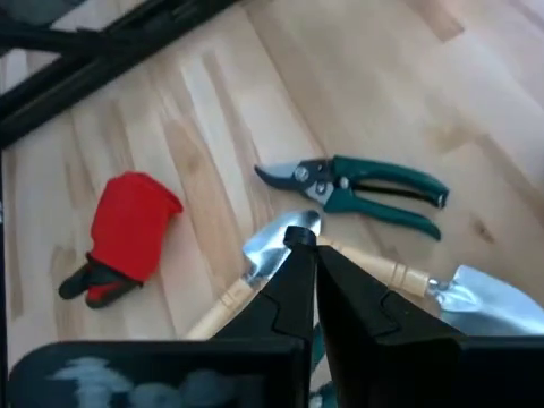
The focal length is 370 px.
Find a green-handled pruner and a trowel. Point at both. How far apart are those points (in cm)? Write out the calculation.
Green-handled pruner: pixel (326, 179), depth: about 30.5 cm
Trowel: pixel (485, 306), depth: about 24.4 cm
Gap across the image: about 13.3 cm
Depth gap = 30.5 - 24.4 = 6.1 cm
Distance = sqrt(gap across the image^2 + depth gap^2) = sqrt(13.3^2 + 6.1^2) = 14.6 cm
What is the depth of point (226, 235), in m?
0.333
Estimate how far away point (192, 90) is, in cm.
40.9
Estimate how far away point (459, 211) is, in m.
0.276
